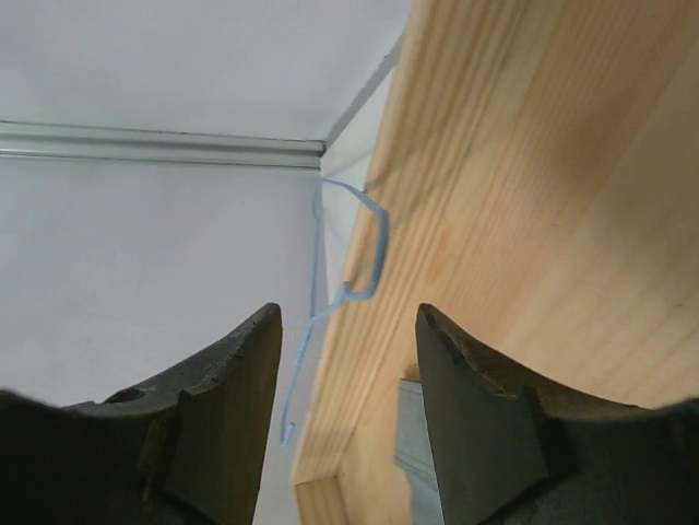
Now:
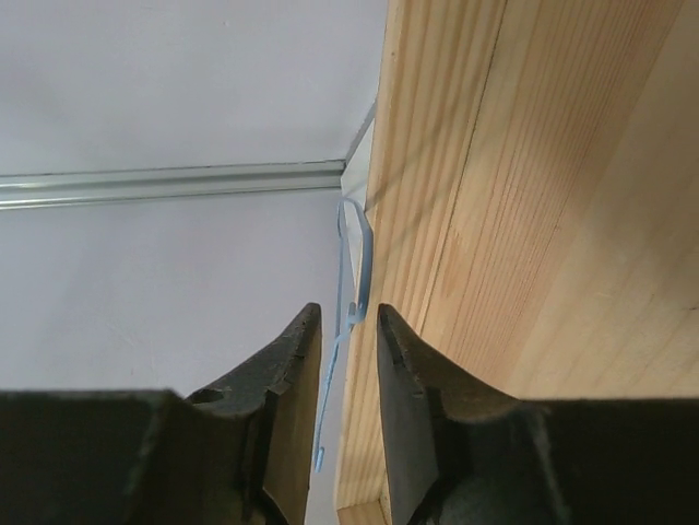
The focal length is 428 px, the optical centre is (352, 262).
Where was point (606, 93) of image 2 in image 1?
[618, 105]
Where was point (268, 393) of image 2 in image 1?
on the gripper
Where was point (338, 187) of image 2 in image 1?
[316, 168]
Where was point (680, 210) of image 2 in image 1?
[677, 217]
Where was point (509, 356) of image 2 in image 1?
[493, 341]
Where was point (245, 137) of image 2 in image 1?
[229, 106]
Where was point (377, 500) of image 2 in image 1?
[334, 476]
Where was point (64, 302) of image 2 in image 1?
[18, 260]
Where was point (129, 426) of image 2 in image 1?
on the gripper
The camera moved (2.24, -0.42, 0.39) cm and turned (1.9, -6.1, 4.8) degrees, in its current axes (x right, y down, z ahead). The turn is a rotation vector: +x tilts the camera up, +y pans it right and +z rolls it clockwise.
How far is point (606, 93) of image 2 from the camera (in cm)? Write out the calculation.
Same point in image 1: (618, 105)
Lens distortion: small
With the camera's turn undone = (618, 105) rotated by (-1.9, 6.1, -4.8) degrees = (667, 85)
Parallax in x = 667 - 606 = 61 px
Pixels from centre = 667 - 352 = 315 px
Depth = (focal length * move right - pixels from centre * move ahead) / parallax = (428 * 2.24 - 315 * 0.39) / 61 = (958.72 - 122.85) / 61 = 835.87 / 61 = 13.7 cm
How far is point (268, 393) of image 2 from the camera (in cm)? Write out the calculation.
Same point in image 1: it moves with the camera, so can't triangulate
Estimated depth ≈ 7.4 cm
